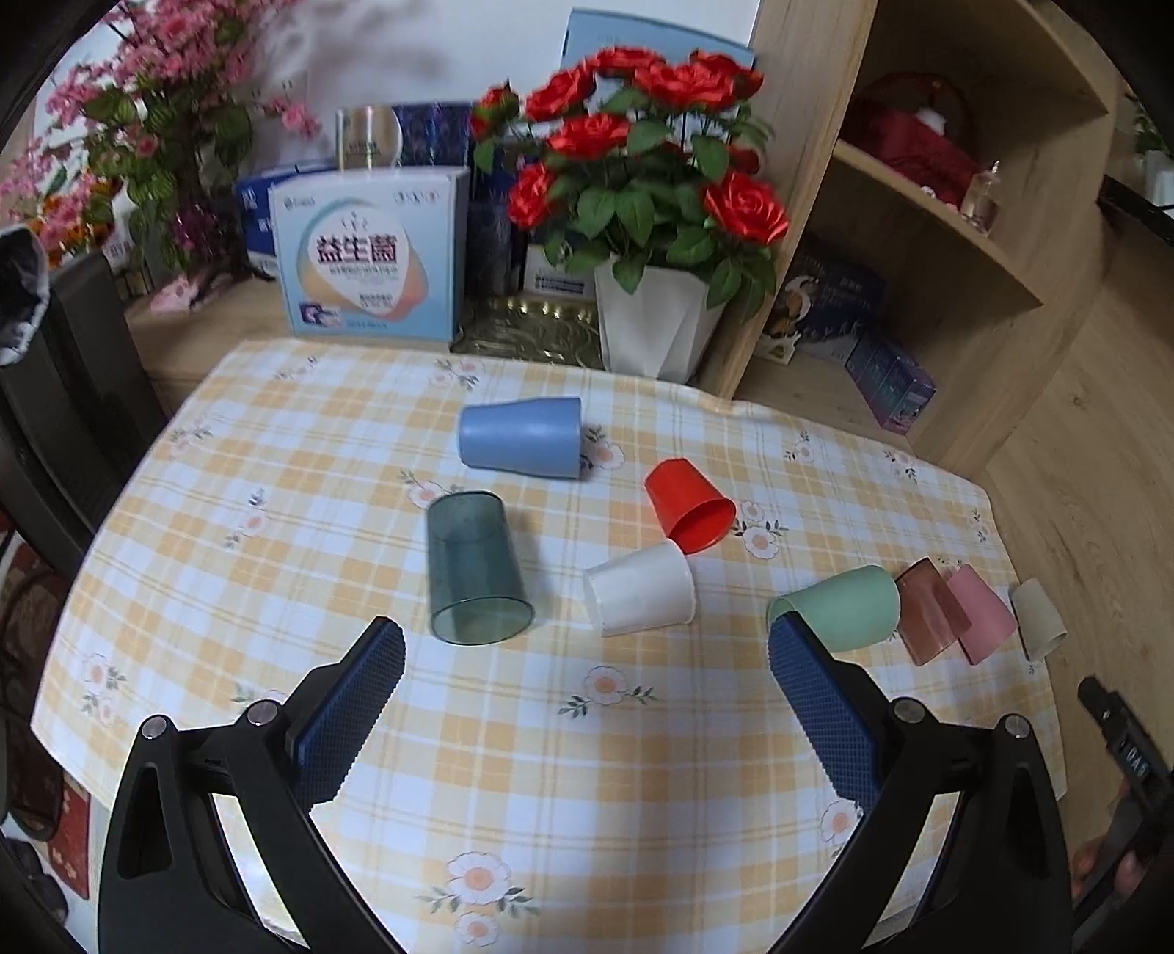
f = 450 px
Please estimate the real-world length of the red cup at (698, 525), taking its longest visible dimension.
8.9 cm.

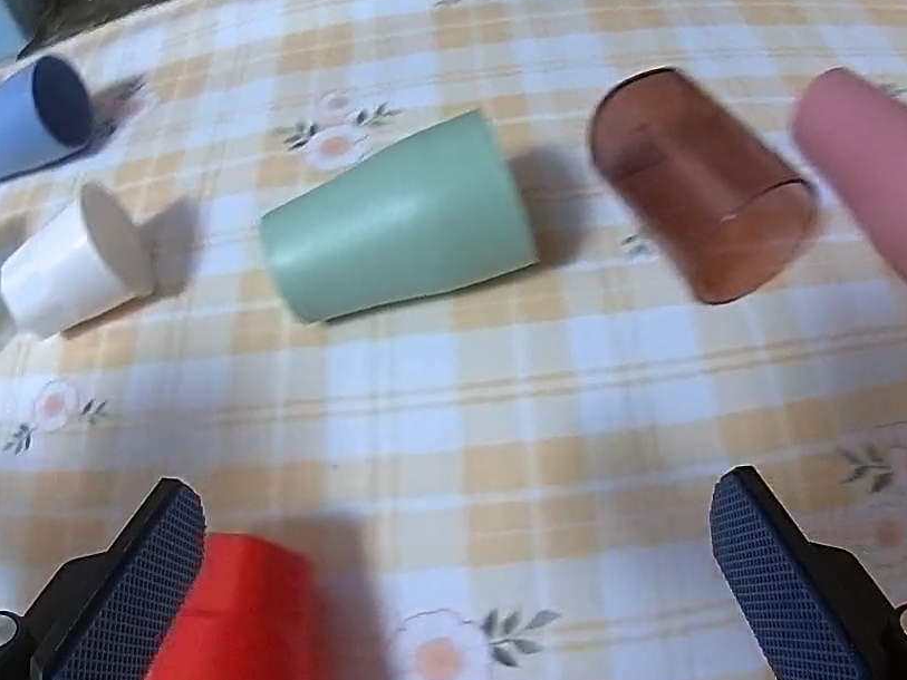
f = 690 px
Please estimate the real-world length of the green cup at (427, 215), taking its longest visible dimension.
10.6 cm.

